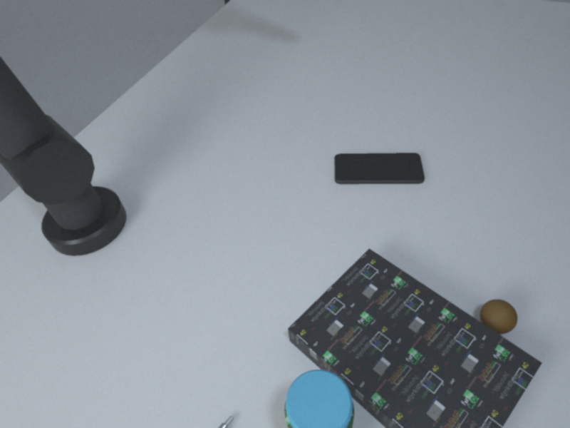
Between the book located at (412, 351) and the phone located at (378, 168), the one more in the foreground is the book.
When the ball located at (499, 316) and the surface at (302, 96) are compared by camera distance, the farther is the surface at (302, 96).
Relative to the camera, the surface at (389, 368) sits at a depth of 455 mm.
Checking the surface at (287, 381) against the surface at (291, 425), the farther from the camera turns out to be the surface at (287, 381).
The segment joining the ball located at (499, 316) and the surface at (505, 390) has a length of 83 mm.
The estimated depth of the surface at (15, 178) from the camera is 525 mm.
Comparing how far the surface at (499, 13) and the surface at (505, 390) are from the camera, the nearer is the surface at (505, 390).
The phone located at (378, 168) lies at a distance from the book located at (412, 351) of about 320 mm.
